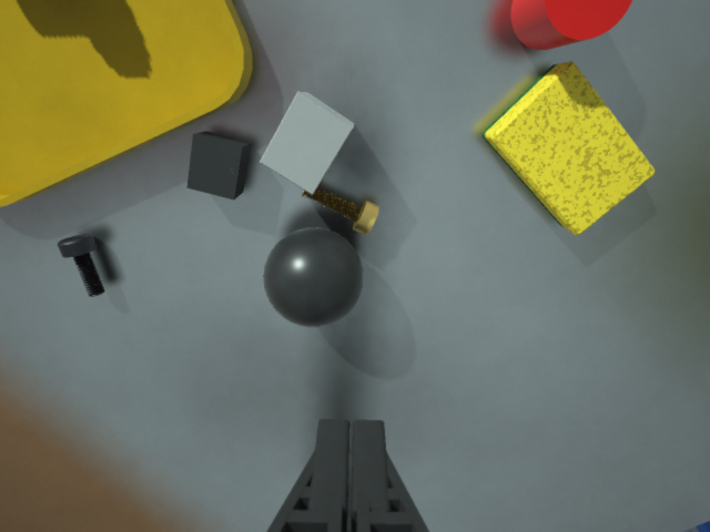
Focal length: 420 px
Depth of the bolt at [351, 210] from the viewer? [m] Estimated at 0.291m.
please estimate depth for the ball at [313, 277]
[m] 0.255m or so.
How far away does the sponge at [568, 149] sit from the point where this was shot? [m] It's roughly 0.265m from the lens.
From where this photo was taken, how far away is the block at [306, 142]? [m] About 0.239m from the camera.
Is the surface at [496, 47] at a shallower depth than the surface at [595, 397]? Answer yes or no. yes
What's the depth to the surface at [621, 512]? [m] I'd say 0.422m.
